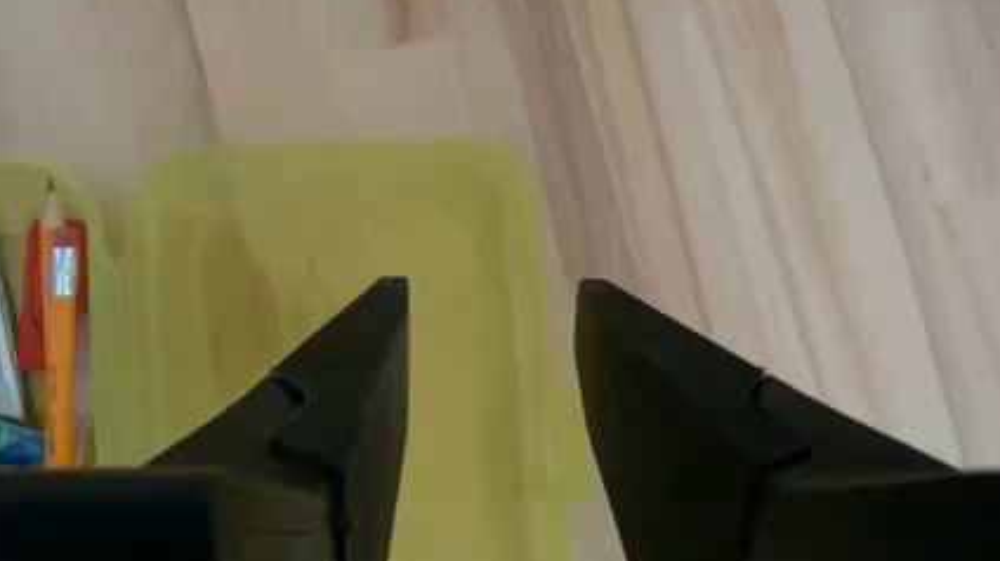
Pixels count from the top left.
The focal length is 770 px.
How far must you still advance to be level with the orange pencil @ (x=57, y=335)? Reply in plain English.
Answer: Along the tool axis, the orange pencil @ (x=57, y=335) sits beyond the tool tip by 12.6cm.
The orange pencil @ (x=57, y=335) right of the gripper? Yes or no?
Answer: no
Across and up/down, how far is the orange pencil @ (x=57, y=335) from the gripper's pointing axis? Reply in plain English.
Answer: The alignment correction needed for the orange pencil @ (x=57, y=335) in the gripper's own frame is 13.6cm to the left and 8.6cm down.
